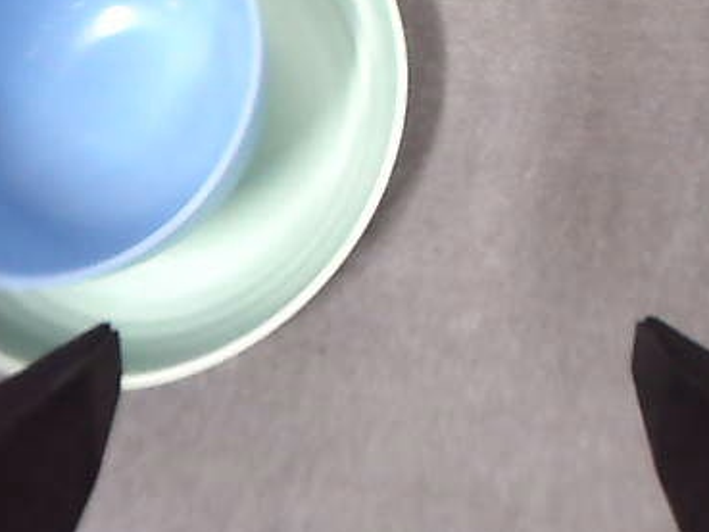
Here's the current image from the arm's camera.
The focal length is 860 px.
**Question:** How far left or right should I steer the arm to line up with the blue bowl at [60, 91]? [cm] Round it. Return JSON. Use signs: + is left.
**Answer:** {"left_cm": 12}

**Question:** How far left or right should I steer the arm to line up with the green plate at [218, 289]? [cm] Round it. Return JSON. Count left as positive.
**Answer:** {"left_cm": 6}

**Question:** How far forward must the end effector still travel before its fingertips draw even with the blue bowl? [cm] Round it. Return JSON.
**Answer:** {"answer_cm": 22}

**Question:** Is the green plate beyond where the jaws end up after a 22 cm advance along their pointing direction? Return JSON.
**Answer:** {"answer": false}

